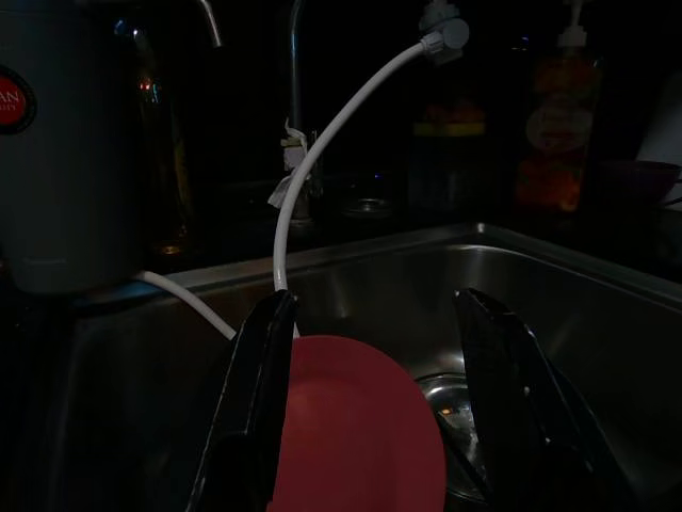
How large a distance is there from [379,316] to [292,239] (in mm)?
146

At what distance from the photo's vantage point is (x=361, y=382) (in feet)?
1.240

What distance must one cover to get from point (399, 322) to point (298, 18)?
37.5cm

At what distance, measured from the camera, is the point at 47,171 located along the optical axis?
0.333m

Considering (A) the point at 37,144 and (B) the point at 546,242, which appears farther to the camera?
(B) the point at 546,242

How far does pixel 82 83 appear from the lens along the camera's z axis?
33.2 centimetres

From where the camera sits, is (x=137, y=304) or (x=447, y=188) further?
(x=447, y=188)

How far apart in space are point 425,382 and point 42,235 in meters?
0.433

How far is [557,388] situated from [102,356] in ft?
1.301

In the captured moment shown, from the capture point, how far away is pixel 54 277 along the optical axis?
36.2 cm

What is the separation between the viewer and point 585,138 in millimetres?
571

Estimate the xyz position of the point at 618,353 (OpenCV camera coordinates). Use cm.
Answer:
(29.8, 10.6, 45.8)

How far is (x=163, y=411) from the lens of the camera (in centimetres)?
42.9

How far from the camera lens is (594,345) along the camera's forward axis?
481 mm

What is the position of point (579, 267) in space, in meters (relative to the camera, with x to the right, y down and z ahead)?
(0.282, 0.015, 0.508)

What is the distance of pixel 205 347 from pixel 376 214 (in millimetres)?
284

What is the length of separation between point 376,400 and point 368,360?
3.7 cm

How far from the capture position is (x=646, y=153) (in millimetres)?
651

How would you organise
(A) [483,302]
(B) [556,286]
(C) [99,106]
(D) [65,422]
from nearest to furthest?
(A) [483,302]
(D) [65,422]
(C) [99,106]
(B) [556,286]

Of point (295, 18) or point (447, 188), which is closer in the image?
point (295, 18)

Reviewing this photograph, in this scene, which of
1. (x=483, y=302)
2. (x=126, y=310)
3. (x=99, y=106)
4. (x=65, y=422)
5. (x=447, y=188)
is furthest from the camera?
(x=447, y=188)

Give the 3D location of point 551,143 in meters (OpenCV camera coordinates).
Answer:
(0.287, -0.151, 0.585)

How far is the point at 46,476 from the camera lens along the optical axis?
24.3 cm
